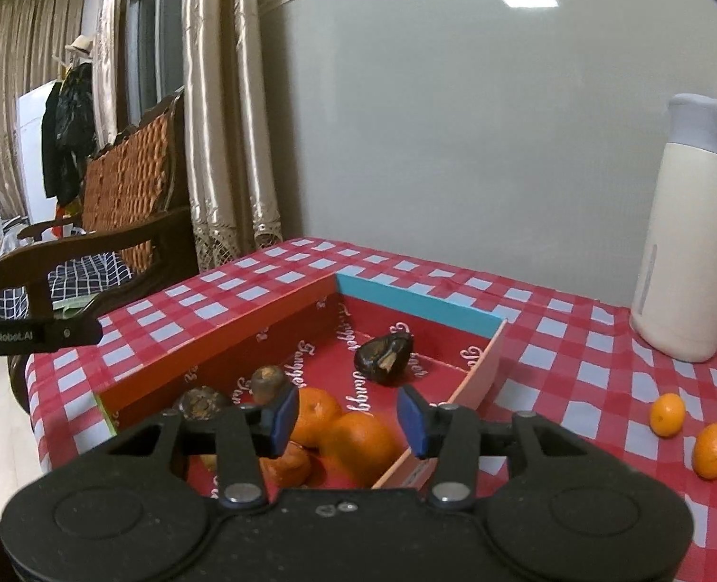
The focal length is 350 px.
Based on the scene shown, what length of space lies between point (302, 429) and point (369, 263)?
354mm

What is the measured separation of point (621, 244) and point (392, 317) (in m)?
0.333

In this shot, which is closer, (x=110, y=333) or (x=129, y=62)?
(x=110, y=333)

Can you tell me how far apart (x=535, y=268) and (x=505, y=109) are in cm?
22.9

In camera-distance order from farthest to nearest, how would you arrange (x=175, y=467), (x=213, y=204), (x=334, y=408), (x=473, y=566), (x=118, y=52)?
1. (x=118, y=52)
2. (x=213, y=204)
3. (x=334, y=408)
4. (x=175, y=467)
5. (x=473, y=566)

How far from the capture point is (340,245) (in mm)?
607

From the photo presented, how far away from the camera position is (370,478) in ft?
0.530

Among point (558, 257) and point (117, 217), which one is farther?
point (117, 217)

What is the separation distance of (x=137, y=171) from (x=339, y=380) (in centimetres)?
101.1

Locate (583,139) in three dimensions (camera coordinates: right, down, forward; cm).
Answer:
(29.1, -19.9, 35.9)

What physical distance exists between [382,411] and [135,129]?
1.411 m

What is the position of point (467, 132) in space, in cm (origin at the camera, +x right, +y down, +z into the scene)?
(15.9, -23.1, 46.2)

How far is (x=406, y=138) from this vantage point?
1.739 feet

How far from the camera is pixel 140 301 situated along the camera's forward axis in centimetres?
44.0

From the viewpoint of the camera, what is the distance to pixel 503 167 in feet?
1.470

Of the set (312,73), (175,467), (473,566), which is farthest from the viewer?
(312,73)

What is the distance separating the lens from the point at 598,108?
1.078ft

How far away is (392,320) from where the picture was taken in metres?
0.311

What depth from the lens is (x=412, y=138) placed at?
0.522m

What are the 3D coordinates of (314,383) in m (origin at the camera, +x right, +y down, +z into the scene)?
(-0.035, 0.073, 0.272)

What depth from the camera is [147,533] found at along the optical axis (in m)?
0.038

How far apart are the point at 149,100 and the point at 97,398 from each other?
1.934 metres
